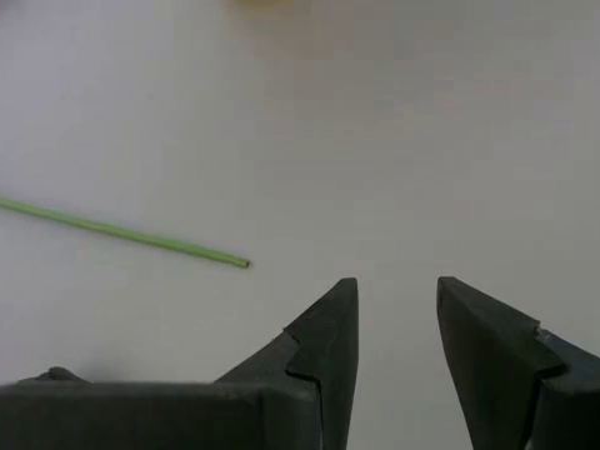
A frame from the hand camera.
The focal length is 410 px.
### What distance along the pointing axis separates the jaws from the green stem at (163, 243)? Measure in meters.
0.115 meters

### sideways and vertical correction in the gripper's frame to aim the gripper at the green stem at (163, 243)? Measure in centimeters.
left: 12.0 centimeters; down: 3.0 centimeters

